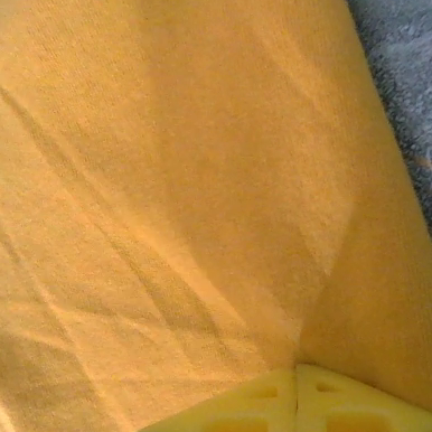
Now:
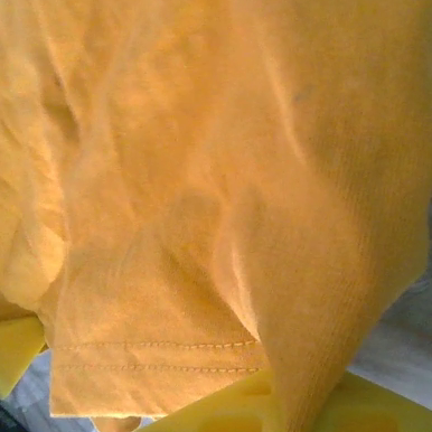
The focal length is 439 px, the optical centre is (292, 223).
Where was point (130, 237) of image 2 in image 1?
out of view
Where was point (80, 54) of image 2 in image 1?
out of view
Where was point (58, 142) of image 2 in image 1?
out of view
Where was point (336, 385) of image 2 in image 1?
on the gripper
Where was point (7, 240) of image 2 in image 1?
out of view
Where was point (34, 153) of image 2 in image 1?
out of view
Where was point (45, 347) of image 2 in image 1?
out of view
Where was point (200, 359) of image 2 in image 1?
out of view
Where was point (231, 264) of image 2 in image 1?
out of view
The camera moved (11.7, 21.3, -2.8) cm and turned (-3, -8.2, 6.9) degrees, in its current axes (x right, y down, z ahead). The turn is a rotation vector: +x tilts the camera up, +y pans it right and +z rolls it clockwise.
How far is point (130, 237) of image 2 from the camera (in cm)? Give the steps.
Match in image 1: out of view, so can't triangulate
Depth by eye ≈ 14.8 cm
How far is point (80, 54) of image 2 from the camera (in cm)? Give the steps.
Match in image 1: out of view, so can't triangulate
Depth by eye ≈ 14.6 cm
